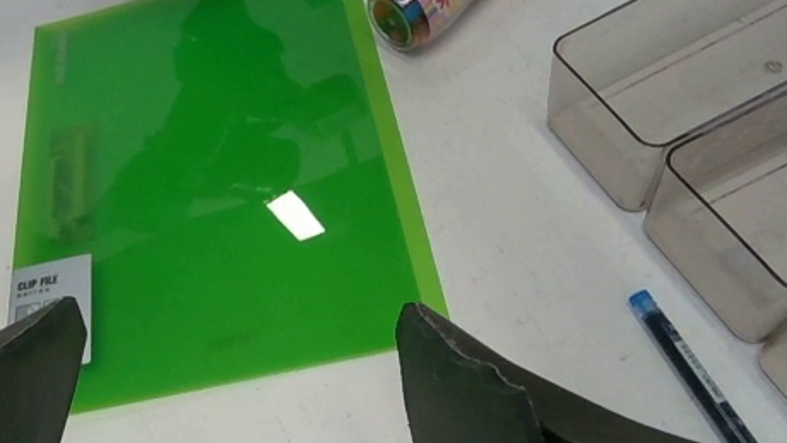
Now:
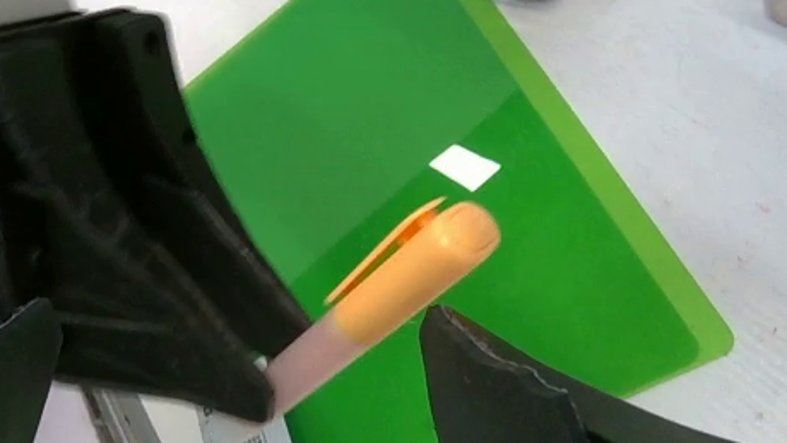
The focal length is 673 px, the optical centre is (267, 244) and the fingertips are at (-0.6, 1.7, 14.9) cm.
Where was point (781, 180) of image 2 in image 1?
[516, 233]
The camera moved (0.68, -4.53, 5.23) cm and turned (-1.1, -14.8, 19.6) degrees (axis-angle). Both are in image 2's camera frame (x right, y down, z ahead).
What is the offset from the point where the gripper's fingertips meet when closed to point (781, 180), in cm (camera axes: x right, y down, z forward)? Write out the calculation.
Match in image 1: (516, 233)
Lens distortion: small
Without the rotation = (516, 233) rotated by (1.1, 14.8, -19.6) degrees = (713, 90)
Parallax in y = 90 - 180 = -90 px
Pixels from centre = 90 - 244 = -154 px
Depth = (focal length * move down - pixels from centre * move ahead) / parallax = (673 * (-4.53) - (-154) * 5.23) / (-90) = (-3048.69 - (-805.42)) / (-90) = -2243.27 / (-90) = 24.9 cm
Right of the camera ~ 19.3 cm
Down from the camera ~ -2.4 cm
Offset = (right, down, depth) - fingertips = (19.3, -2.4, 24.9) - (-0.6, 1.7, 14.9) = (19.9, -4.1, 10.0) cm
Would closing now pinch that exact spot? no
